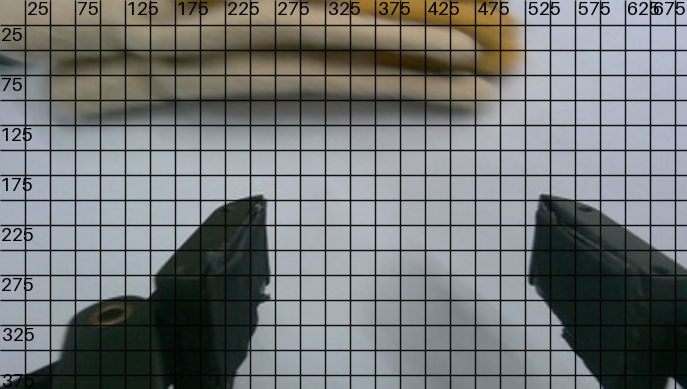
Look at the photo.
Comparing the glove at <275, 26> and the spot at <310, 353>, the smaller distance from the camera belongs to the spot at <310, 353>.
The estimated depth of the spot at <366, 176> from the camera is 165 millimetres.
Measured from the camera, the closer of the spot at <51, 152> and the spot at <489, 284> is the spot at <489, 284>.
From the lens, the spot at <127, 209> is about 165 millimetres away.
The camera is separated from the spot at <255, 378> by 129 millimetres.
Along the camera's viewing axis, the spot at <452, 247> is 146 millimetres out.
